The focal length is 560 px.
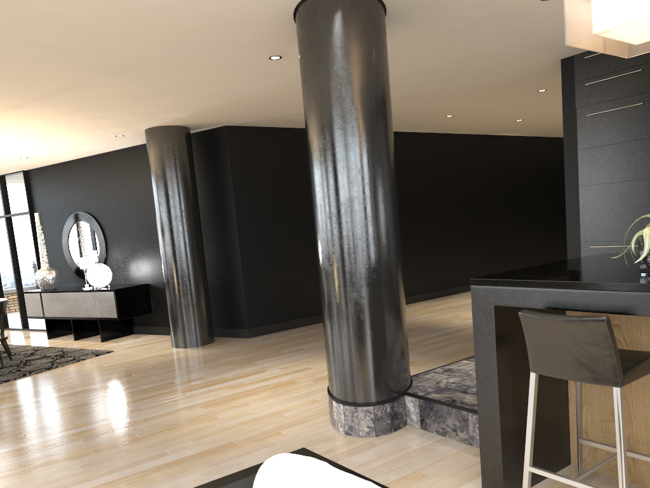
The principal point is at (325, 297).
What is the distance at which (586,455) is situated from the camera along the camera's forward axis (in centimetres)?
291

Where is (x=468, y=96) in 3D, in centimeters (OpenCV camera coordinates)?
(170, -239, 666)

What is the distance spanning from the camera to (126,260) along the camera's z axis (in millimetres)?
8416

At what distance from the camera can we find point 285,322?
25.3 ft

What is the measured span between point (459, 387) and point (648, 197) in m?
2.64

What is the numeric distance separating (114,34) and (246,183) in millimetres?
3602

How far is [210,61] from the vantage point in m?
4.44

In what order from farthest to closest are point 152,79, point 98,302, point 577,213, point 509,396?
1. point 98,302
2. point 577,213
3. point 152,79
4. point 509,396

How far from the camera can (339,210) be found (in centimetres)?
346

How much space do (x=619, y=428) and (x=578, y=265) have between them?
942 mm

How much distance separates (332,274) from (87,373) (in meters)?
3.83

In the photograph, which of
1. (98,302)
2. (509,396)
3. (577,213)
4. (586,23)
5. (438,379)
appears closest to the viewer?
(586,23)

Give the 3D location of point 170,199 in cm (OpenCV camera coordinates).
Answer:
(-189, -120, 686)

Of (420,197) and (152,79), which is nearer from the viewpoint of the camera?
(152,79)

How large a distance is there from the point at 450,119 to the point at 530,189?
3.56 meters

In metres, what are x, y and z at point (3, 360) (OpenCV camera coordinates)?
(-4.17, 0.81, 7.27)

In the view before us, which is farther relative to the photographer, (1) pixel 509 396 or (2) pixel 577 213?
(2) pixel 577 213

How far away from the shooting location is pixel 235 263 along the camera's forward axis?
24.0 feet

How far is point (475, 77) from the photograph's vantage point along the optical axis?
5748 millimetres

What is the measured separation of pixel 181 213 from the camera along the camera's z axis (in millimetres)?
6900

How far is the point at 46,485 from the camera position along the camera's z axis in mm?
3315

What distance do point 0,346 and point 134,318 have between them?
2.02 metres

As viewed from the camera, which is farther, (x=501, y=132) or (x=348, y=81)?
(x=501, y=132)
